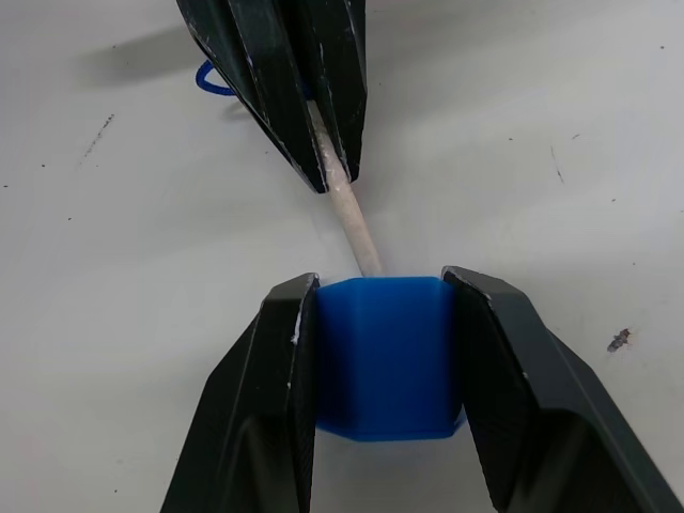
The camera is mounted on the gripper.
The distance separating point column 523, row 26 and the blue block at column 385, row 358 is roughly 11 cm.
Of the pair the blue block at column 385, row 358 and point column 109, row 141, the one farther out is point column 109, row 141.
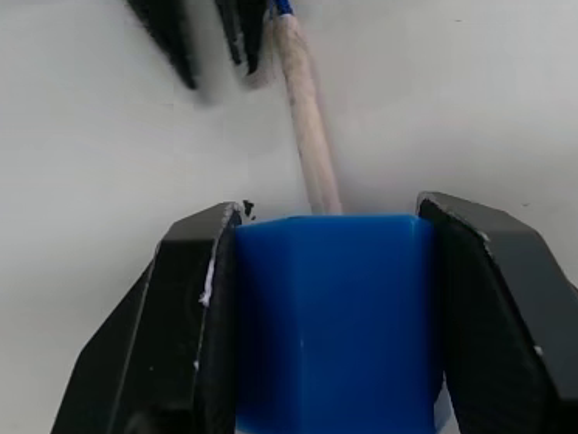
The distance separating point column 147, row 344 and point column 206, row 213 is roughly 3 cm.
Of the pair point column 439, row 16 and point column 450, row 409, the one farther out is point column 439, row 16.
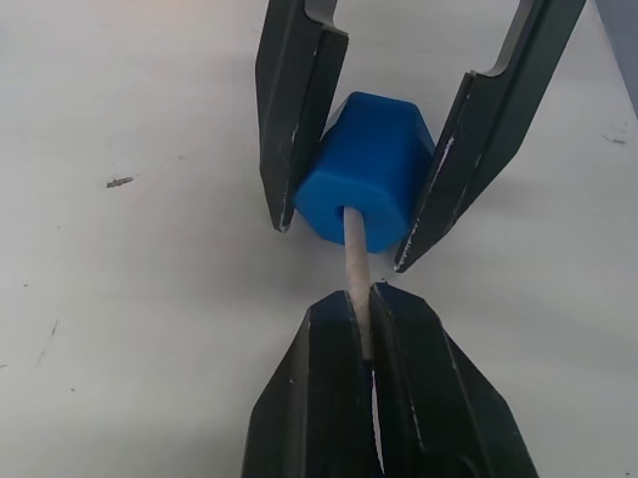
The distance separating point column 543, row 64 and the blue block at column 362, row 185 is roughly 4 cm.
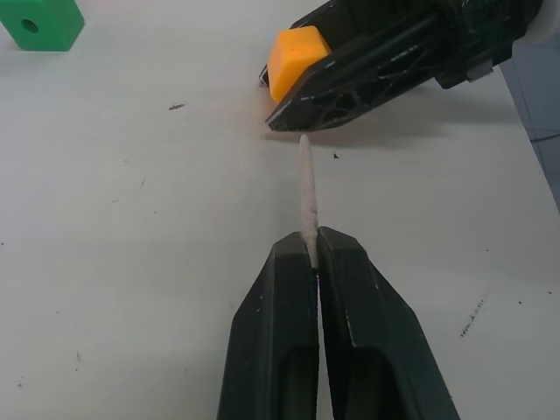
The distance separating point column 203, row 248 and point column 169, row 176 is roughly 4 cm.
